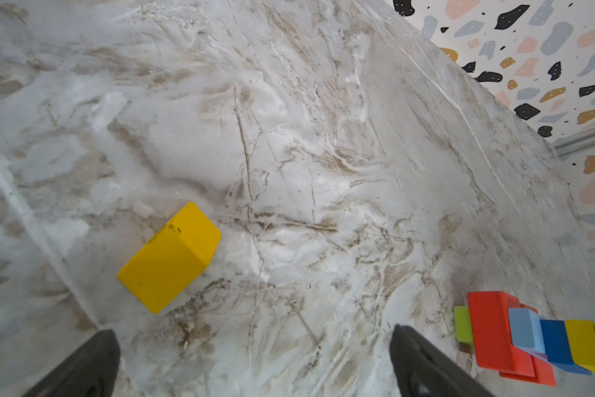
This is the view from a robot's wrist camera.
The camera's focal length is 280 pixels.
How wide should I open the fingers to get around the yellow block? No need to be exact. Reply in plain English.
The yellow block has a width of 29 mm.
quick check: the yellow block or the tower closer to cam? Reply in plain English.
In this photo, of the yellow block and the tower, the one closer to the camera is the yellow block.
